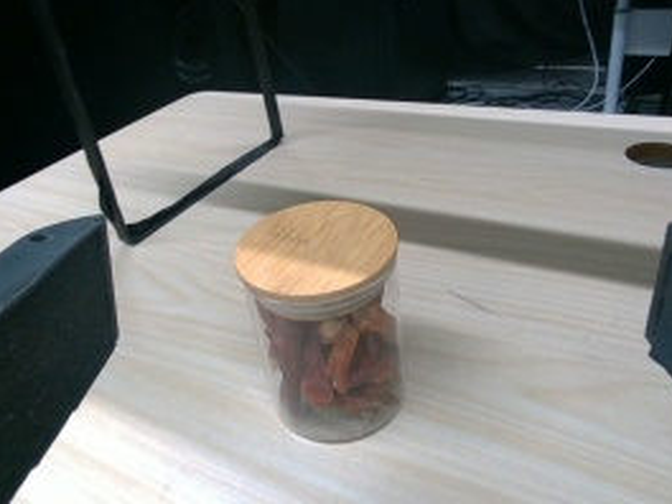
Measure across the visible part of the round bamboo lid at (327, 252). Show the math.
Physical size: about 6.5 cm
Edges: (238, 252), (395, 252)
Apparent size = 395 - 238 = 157 px
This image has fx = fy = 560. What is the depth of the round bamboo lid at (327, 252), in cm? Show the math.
Depth = focal length * physical size / apparent size = 560 * 6.5 / 157 = 23.2 cm
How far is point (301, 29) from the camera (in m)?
1.829
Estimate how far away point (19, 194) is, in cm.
51.9
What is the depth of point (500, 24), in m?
2.208
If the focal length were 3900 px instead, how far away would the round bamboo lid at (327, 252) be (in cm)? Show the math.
Depth = focal length * physical size / apparent size = 3900 * 6.5 / 157 = 161.5 cm
